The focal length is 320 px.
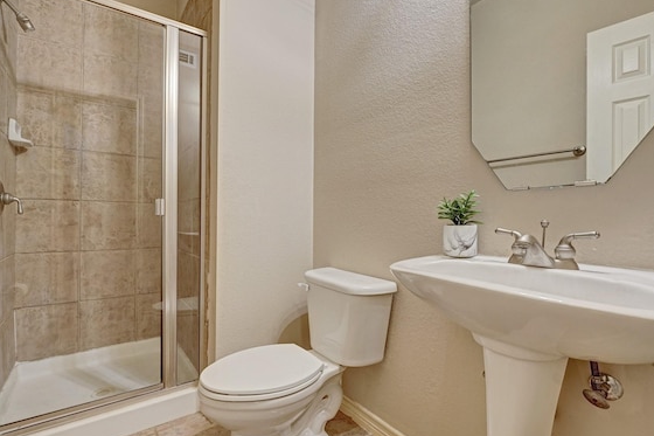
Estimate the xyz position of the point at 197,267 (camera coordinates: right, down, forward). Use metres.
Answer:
(-0.65, 0.25, 1.61)

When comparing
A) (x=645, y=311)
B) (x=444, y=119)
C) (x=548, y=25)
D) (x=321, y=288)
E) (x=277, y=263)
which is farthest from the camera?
(x=277, y=263)

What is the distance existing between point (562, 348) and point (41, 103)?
2.39 metres

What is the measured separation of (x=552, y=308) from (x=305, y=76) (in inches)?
63.5

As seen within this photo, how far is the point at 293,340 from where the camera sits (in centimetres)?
174

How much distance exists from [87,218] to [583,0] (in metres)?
2.41

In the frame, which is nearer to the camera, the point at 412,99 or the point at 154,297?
the point at 412,99

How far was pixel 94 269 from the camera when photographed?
74.5 inches

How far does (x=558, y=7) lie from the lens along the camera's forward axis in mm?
952

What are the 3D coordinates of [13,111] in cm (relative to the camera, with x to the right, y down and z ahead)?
(-145, -49, 146)

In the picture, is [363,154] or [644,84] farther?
[363,154]

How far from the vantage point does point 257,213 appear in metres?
1.62

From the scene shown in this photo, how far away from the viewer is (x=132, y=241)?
73.0 inches

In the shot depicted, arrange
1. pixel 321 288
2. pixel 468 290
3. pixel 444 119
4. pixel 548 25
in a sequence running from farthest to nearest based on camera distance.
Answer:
pixel 321 288, pixel 444 119, pixel 548 25, pixel 468 290

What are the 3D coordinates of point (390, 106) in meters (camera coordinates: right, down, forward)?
(0.26, -0.46, 1.37)

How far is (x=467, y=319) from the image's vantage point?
0.75 metres

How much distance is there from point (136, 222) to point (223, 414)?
1.27m

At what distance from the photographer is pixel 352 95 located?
5.16ft

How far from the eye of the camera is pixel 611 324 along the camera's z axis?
519 mm

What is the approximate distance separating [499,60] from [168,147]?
1461 millimetres

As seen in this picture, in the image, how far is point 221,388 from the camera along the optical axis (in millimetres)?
1007

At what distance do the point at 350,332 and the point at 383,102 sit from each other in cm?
97

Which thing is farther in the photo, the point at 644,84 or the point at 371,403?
the point at 371,403
